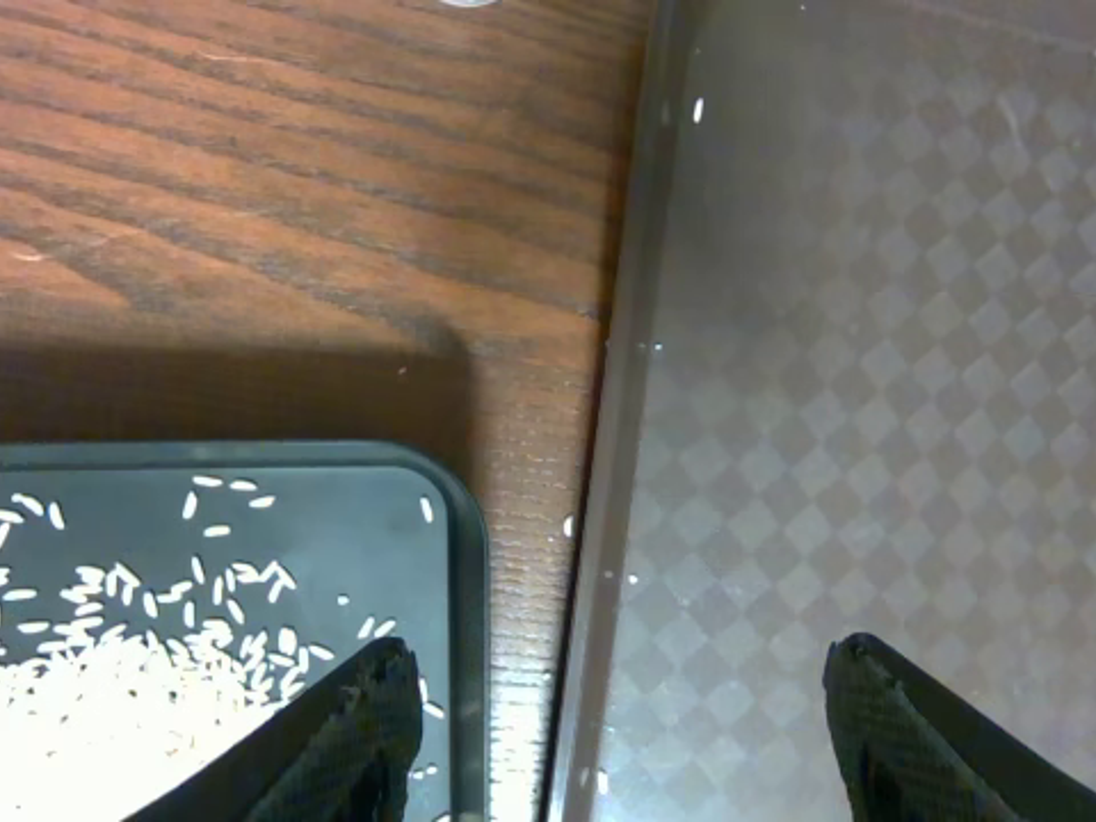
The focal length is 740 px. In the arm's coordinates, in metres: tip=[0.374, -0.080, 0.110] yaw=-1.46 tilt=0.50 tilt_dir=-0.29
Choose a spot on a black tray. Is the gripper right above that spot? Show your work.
Black tray: at (387, 558)
Where the gripper would land: (527, 531)
Error right in the image ≈ -0.038 m
Error up in the image ≈ -0.007 m
Image right, in the arm's axes = (cos(yaw), sin(yaw)) = (cos(-1.46), sin(-1.46)) = (0.111, -0.994)
Image up, in the arm's axes = (-sin(yaw), cos(yaw)) = (0.994, 0.111)
Move = error right × image right + error up × image up = -0.038 × (0.111, -0.994) + (-0.007) × (0.994, 0.111) = (-0.011, 0.037) m
New position = tip + move = (0.374, -0.080) + (-0.011, 0.037) = (0.363, -0.043) m
Distance to move = √((-0.011)² + 0.037²) = 0.039 m
Lined up (within 0.02 m)? 0.039 ≥ 0.02, so no
